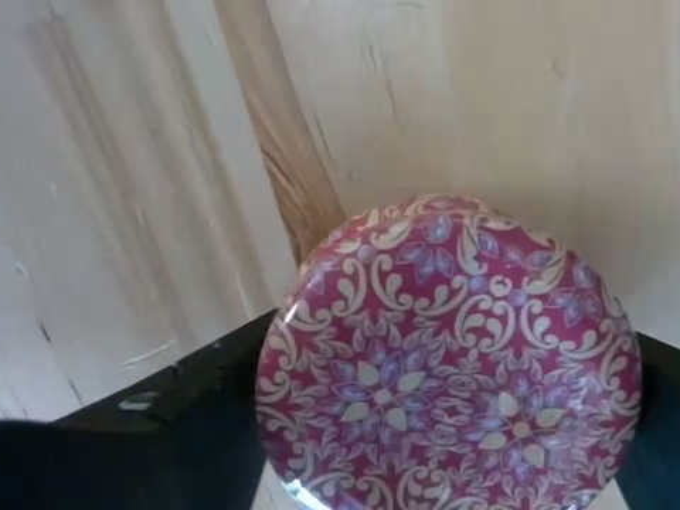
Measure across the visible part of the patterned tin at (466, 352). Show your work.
True size ~ 6.1 cm
Edge pixels: (261, 352), (639, 352)
Size in pixels = 639 - 261 = 378 px
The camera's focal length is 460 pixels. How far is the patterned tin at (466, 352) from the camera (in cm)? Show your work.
Distance from the camera = focal length * true size / size in pixels = 460 * 6.1 / 378 = 7.4 cm
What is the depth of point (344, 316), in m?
0.07
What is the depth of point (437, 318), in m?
0.07
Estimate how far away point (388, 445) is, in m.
0.08
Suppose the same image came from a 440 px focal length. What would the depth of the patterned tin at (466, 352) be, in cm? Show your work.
Distance from the camera = focal length * true size / size in pixels = 440 * 6.1 / 378 = 7.1 cm
